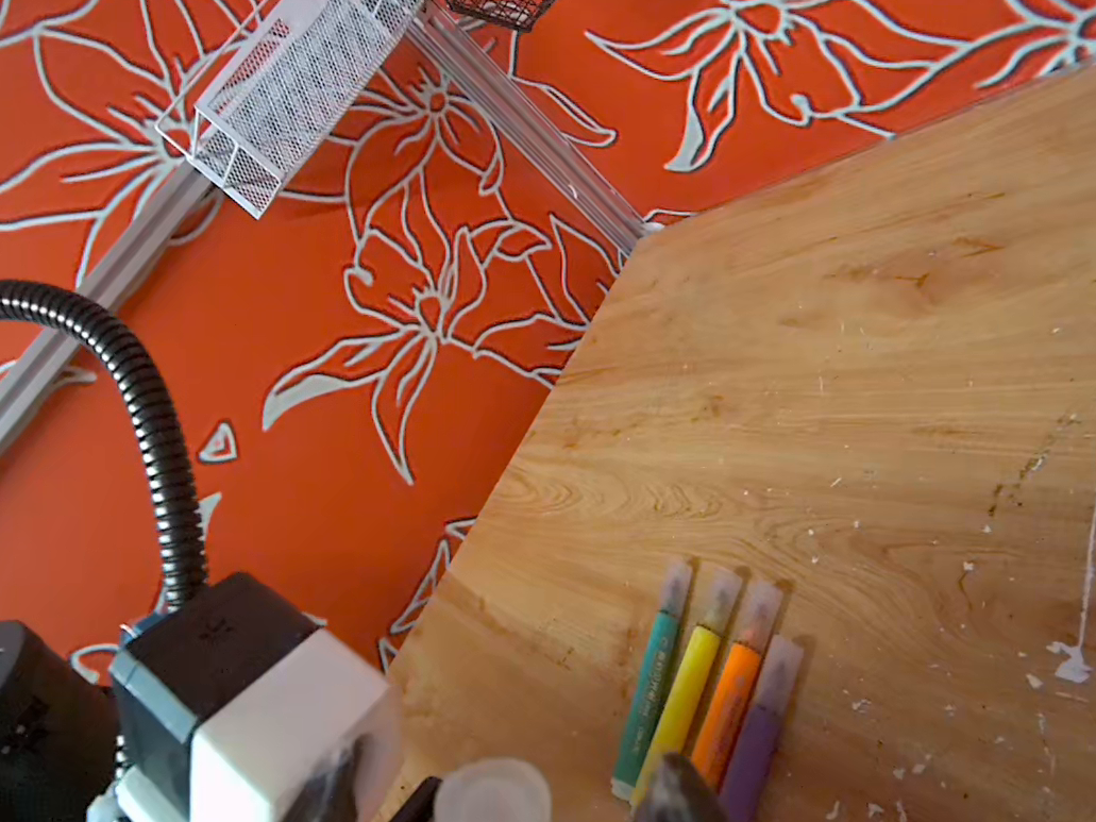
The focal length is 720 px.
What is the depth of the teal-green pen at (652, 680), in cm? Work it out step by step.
Physical size: about 13.6 cm
Opposite edges: (623, 799), (683, 561)
Apparent size = sqrt((683 - 623)^2 + (799 - 561)^2) = 245 px
Distance = focal length * physical size / apparent size = 720 * 13.6 / 245 = 40.0 cm
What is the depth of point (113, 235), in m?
0.682
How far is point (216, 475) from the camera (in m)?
0.710
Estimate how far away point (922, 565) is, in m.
0.337
